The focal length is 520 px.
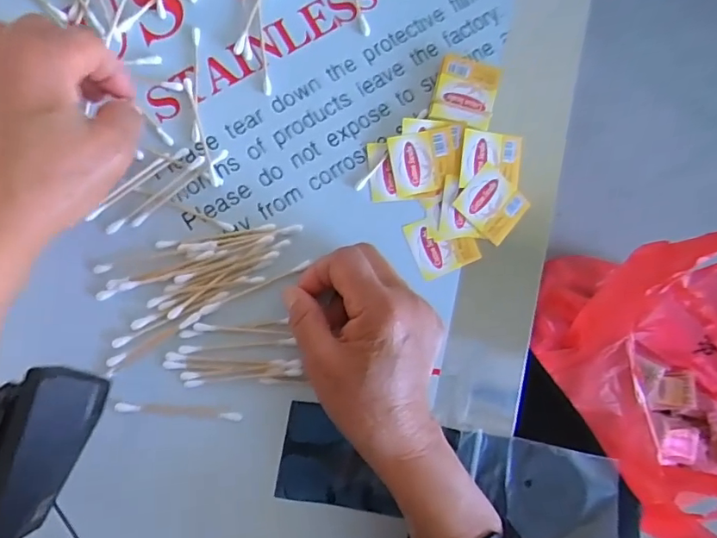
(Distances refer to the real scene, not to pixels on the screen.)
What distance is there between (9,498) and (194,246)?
0.159 meters

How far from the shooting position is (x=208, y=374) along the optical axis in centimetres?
32.1

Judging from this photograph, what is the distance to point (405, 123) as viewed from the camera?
1.133 feet

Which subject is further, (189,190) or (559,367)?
(559,367)

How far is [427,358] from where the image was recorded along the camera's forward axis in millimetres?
303

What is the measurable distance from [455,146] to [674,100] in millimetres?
1092

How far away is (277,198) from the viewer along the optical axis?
1.107 ft

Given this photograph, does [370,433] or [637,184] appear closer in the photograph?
[370,433]

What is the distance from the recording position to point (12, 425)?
0.693 feet

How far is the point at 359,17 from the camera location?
350 mm

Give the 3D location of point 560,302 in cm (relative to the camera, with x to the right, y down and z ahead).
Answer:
(31.0, 5.1, 80.4)

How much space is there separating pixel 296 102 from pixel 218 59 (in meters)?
0.056

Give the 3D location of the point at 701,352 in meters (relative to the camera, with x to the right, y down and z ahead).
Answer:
(0.505, 0.122, 0.770)

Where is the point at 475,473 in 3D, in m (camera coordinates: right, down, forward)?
(0.075, 0.131, 0.336)

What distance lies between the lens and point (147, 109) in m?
0.328

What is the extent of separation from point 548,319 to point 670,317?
16.2 centimetres

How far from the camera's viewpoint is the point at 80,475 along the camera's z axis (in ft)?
1.032

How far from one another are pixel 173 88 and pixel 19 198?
14.1cm

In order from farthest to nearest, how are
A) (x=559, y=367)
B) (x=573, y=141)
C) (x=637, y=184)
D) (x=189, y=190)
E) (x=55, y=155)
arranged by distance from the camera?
(x=573, y=141), (x=637, y=184), (x=559, y=367), (x=189, y=190), (x=55, y=155)

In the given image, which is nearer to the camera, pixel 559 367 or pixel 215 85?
pixel 215 85

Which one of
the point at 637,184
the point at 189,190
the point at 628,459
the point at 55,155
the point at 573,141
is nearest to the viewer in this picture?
the point at 55,155

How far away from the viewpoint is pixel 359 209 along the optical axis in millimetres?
346

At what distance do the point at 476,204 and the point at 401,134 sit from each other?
6.9 centimetres
